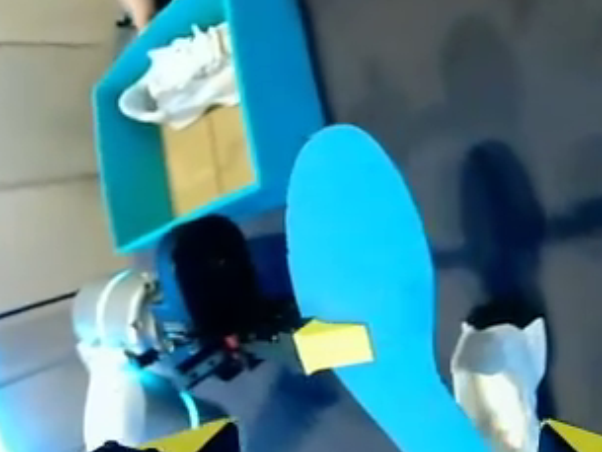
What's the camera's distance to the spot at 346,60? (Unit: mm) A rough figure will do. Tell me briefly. 499 mm.
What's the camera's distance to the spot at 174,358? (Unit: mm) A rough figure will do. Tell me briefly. 248 mm.
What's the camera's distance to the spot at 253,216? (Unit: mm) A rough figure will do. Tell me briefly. 629 mm.
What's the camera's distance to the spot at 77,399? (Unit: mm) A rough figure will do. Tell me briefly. 1616 mm.
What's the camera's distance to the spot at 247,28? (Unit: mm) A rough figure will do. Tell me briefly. 440 mm.
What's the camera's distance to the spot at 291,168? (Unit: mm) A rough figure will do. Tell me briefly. 451 mm.
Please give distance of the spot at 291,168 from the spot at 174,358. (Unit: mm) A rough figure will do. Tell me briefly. About 258 mm apart.
